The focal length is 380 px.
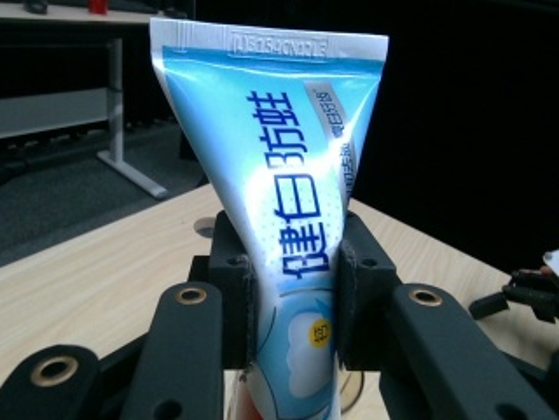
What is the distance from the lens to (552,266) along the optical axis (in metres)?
0.37

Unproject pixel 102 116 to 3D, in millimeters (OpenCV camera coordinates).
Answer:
(-845, -446, 1745)

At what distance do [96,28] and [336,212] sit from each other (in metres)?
1.18

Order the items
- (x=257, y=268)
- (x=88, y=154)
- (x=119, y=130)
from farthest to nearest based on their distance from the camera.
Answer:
(x=88, y=154) > (x=119, y=130) > (x=257, y=268)

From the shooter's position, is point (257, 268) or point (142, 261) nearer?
point (257, 268)

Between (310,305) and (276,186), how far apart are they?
0.03m

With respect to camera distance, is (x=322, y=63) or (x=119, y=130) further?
(x=119, y=130)

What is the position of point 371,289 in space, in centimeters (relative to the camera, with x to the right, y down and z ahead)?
(1.8, 1.6, 7.7)

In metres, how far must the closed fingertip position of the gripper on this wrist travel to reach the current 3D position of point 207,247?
0.36

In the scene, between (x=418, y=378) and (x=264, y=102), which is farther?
(x=264, y=102)

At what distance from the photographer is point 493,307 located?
0.45m

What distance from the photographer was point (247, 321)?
0.259 feet

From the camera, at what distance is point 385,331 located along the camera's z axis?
0.258 feet

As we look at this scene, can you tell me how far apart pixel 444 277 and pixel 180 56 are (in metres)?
0.52

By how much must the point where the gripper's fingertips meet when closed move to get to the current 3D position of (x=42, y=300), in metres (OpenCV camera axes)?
(-0.226, 0.078, 0.229)

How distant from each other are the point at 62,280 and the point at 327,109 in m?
0.37

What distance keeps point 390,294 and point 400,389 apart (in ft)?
0.06

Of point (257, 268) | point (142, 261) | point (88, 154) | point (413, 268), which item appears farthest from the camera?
point (88, 154)

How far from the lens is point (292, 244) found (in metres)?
0.08

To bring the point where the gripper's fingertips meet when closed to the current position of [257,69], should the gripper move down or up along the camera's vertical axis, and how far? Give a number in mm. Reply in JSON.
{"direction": "up", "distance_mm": 41}

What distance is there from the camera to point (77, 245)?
0.41m

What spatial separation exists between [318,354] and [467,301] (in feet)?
1.55

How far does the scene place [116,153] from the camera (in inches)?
71.39

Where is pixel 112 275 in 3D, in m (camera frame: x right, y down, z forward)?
(-0.177, 0.070, 0.390)

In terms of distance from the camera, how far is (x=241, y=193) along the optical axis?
0.08 metres

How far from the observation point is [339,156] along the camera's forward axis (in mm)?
90

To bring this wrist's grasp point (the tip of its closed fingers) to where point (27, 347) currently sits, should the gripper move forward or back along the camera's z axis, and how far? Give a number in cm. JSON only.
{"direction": "forward", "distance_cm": 18.6}
